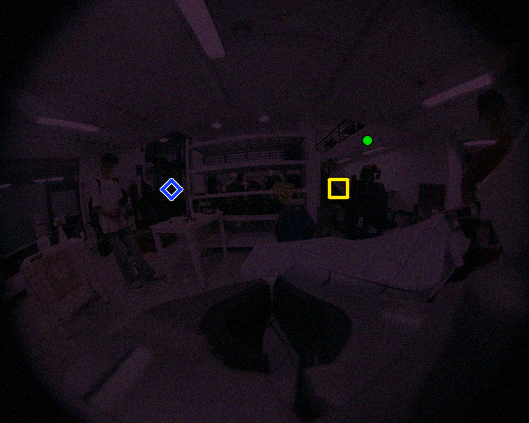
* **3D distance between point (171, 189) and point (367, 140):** 26.3 ft
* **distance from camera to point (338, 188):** 16.5 ft
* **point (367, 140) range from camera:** 9.9 ft
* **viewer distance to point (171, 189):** 16.1 ft
